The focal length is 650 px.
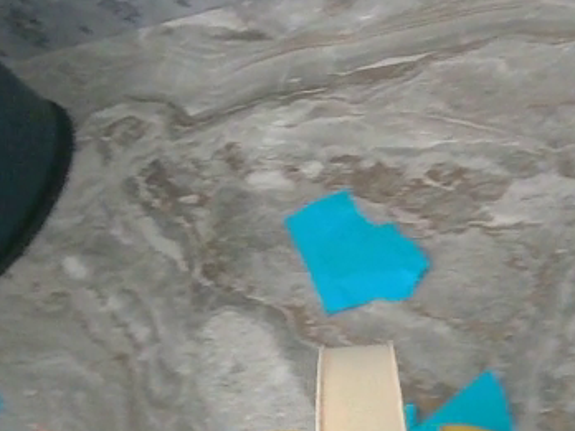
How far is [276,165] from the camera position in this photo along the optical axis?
1.420ft

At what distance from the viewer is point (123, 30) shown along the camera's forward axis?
627 millimetres

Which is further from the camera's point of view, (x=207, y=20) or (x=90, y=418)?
(x=207, y=20)

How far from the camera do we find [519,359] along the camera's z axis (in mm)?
287

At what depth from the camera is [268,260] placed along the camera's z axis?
15.44 inches

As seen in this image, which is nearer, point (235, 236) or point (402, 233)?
point (402, 233)

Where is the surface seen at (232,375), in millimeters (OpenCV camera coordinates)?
(-30, 88, 361)

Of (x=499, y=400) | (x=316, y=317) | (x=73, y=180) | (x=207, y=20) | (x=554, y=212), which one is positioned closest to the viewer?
(x=499, y=400)

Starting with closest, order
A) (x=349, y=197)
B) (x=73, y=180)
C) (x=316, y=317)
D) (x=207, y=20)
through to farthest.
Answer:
(x=316, y=317) < (x=349, y=197) < (x=73, y=180) < (x=207, y=20)

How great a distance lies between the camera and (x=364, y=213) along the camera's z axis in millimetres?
376

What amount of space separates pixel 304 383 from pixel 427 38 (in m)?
0.24

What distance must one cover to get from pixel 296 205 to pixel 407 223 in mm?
78

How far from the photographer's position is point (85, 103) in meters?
0.59

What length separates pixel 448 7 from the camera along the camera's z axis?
437 millimetres

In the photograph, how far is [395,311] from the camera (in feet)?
1.09

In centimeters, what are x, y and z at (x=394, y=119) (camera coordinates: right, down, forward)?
(6.8, -6.1, 40.5)

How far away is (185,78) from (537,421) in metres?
0.39

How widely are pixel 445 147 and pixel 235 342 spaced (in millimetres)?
166

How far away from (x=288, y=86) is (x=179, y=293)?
16.8 centimetres

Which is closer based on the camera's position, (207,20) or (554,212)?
(554,212)

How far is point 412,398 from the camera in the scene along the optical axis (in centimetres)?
30.3

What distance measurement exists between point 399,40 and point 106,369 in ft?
0.94

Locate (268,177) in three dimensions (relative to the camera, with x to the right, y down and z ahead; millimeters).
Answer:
(-12, -25, 430)
